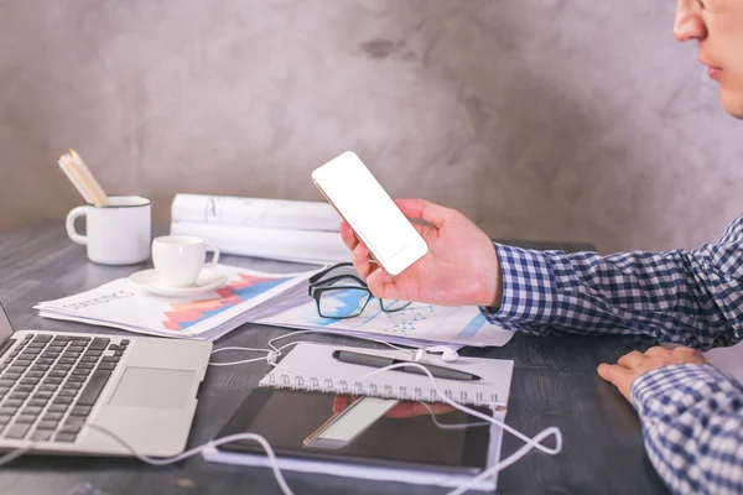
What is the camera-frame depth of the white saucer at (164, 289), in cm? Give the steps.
Opposite edges: (130, 280), (227, 279)
Physical span across the view ≈ 13.1 cm
Span in the image = sqrt((227 - 130)^2 + (280 - 279)^2) = 97 px
Focal length ≈ 780 px
Depth = focal length * physical span / span in the image = 780 * 13.1 / 97 = 105.3 cm
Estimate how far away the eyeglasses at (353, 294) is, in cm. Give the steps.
Opposite edges: (318, 315), (411, 303)
Physical span across the view ≈ 12.5 cm
Span in the image = sqrt((411 - 318)^2 + (315 - 303)^2) = 94 px
Depth = focal length * physical span / span in the image = 780 * 12.5 / 94 = 103.7 cm
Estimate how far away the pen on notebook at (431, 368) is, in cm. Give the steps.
Opposite edges: (331, 354), (480, 378)
Physical span across the view ≈ 14.7 cm
Span in the image = sqrt((480 - 331)^2 + (378 - 354)^2) = 151 px
Depth = focal length * physical span / span in the image = 780 * 14.7 / 151 = 75.9 cm
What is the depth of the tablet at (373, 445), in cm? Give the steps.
Opposite edges: (226, 421), (489, 444)
Physical span across the view ≈ 20.6 cm
Span in the image = sqrt((489 - 226)^2 + (444 - 421)^2) = 264 px
Depth = focal length * physical span / span in the image = 780 * 20.6 / 264 = 60.9 cm
